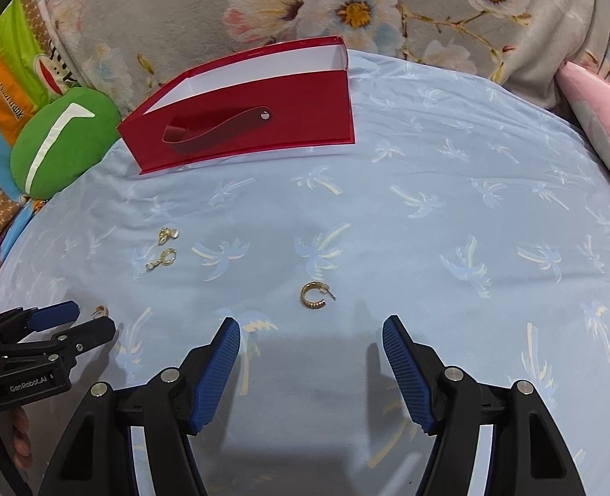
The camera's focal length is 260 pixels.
What is the distance between the camera and the surface at (361,132)?
1: 62.5 cm
2: 126.6 cm
3: 256.2 cm
4: 30.9 cm
Answer: 4
Depth estimate for the surface at (262,279), please.
1: 7.9 cm
2: 17.5 cm
Answer: 2
I'd like the distance from the camera to the surface at (184,307).
1: 25.4 cm
2: 16.7 cm
Answer: 2
